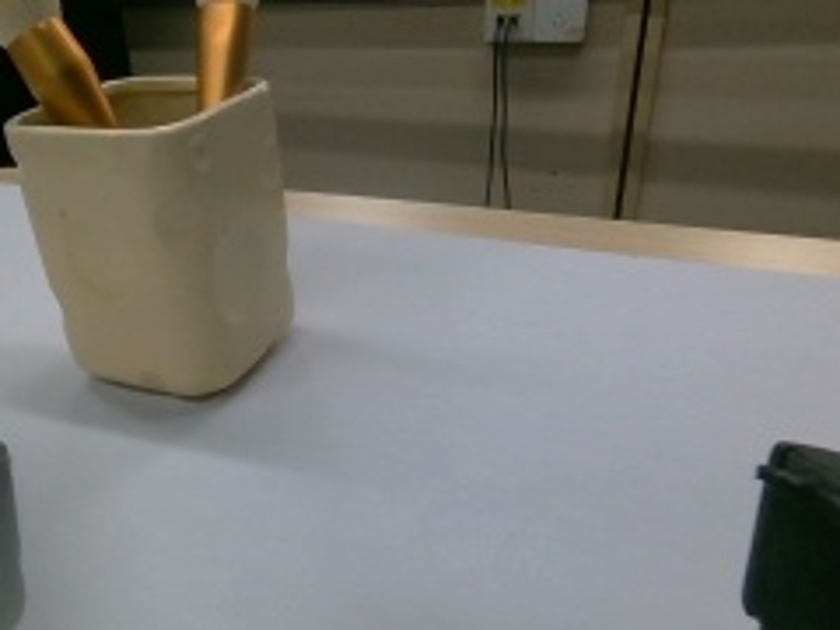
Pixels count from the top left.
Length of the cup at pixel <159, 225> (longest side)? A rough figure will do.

14 centimeters

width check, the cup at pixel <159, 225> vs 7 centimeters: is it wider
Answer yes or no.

yes

